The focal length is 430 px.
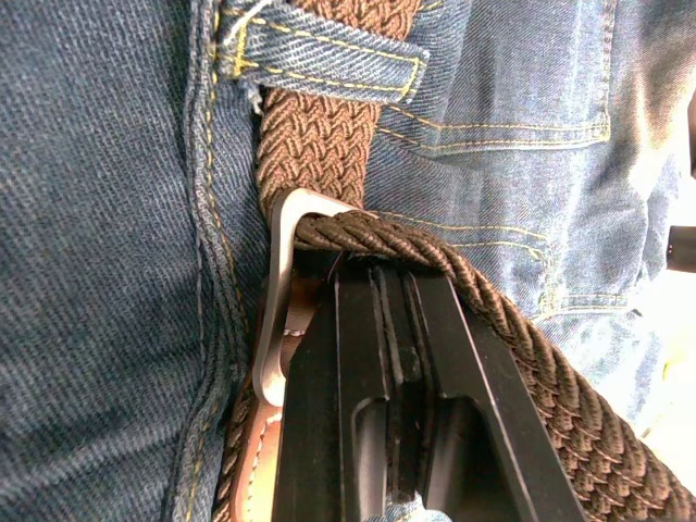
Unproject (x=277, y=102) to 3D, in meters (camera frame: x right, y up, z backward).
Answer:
(-0.014, 0.032, -0.090)

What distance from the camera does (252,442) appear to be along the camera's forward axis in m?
0.09

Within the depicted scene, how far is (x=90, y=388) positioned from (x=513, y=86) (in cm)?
14.4

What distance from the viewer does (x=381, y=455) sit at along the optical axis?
61 millimetres

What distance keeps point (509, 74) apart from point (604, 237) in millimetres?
114

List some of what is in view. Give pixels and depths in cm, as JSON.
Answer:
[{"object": "silver buckle", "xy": [285, 283], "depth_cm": 8.7}]

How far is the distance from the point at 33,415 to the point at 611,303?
24.5 cm

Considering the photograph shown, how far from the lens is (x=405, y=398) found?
2.41 inches

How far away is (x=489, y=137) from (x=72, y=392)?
0.428ft

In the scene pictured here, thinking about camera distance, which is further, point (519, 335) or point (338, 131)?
point (338, 131)

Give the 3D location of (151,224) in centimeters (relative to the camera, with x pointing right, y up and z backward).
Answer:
(-3.6, 0.6, -7.9)

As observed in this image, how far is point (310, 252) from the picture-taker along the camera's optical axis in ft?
0.30

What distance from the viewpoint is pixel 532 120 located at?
0.15m

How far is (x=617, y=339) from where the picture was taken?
0.782 ft

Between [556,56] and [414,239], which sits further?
[556,56]

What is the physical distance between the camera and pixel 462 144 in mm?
135

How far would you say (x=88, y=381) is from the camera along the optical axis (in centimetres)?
7.5

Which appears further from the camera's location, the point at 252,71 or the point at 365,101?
the point at 365,101
